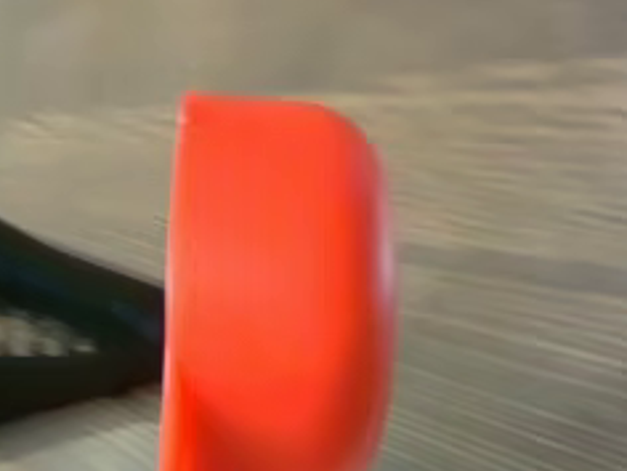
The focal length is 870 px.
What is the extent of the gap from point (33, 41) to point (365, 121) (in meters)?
0.49

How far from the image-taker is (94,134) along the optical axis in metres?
0.65

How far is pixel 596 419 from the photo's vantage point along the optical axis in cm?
29.7

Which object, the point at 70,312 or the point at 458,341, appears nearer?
the point at 70,312

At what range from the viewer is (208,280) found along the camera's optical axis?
92 mm

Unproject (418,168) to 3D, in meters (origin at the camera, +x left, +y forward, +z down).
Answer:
(-0.043, 0.381, -0.028)

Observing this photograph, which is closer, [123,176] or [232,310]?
[232,310]

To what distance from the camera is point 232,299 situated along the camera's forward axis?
92 mm

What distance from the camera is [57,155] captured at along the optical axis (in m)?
0.70

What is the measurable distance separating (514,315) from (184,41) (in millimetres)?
322

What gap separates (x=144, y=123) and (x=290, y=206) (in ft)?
1.67

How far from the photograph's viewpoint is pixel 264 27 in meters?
0.49

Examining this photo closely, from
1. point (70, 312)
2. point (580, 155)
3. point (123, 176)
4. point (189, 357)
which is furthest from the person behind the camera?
point (123, 176)

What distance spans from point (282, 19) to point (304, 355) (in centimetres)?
40.9

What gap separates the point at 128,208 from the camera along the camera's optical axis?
22.93 inches

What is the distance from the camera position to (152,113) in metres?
0.58

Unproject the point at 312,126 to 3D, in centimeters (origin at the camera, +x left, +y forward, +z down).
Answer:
(0.1, 10.6, -1.3)

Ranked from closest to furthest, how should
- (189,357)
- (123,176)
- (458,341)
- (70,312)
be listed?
(189,357) → (70,312) → (458,341) → (123,176)

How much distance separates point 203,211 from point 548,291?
24.6cm

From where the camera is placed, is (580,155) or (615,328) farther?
(580,155)

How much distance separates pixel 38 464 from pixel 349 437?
58.6 cm

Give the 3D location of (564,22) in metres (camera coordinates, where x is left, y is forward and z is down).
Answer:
(-0.091, 0.339, -0.078)

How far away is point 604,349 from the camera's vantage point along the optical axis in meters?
0.30
